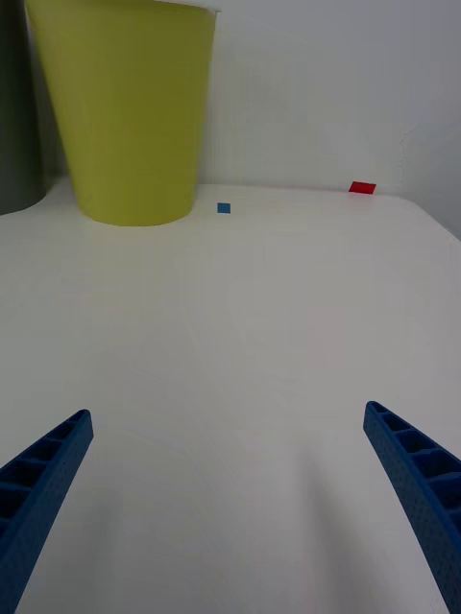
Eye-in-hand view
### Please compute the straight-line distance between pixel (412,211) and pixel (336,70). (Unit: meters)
0.244

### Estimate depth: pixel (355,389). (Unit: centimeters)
28.0

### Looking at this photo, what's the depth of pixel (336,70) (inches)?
21.1

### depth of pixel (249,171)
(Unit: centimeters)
62.5

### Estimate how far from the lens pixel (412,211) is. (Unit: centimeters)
60.6

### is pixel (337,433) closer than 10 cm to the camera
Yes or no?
no

